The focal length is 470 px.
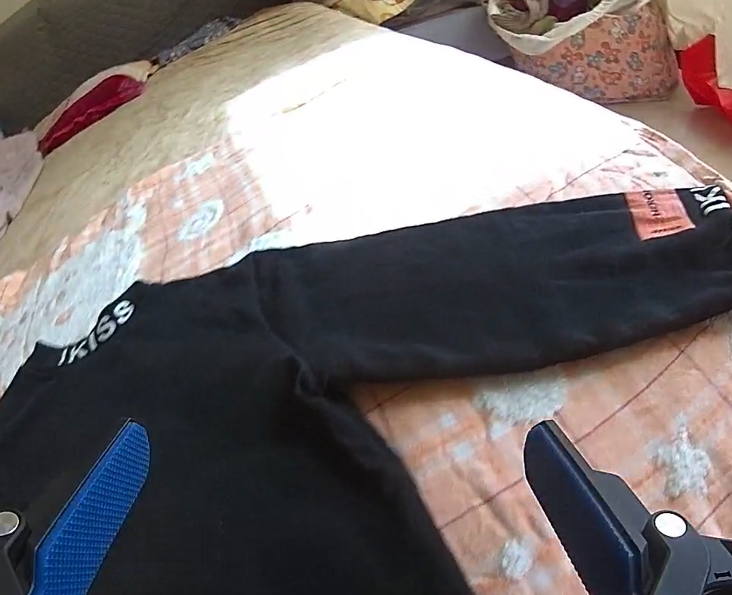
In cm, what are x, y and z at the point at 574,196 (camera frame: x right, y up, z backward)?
(15.4, 7.3, -31.2)

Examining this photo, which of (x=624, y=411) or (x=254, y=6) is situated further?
(x=254, y=6)

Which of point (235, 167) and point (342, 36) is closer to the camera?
point (235, 167)

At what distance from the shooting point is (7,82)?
4.707ft

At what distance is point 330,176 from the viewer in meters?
0.448

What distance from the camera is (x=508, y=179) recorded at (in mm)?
352

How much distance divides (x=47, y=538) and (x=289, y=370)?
206mm

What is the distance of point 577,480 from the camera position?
0.271 feet

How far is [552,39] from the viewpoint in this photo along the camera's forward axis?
1100 mm

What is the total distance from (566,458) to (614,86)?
56.43 inches

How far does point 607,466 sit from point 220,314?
0.912 feet

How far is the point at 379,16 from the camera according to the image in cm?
131.9

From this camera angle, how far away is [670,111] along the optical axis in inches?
43.54

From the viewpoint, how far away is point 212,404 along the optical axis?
0.284 metres

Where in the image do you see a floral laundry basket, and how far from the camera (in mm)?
(591, 19), 1008 mm

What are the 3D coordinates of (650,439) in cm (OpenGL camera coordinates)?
(13.9, -6.9, -18.8)

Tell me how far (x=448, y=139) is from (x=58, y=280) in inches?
20.29

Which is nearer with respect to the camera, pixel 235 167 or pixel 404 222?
pixel 404 222

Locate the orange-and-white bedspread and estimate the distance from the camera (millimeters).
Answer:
[720,443], 170 millimeters
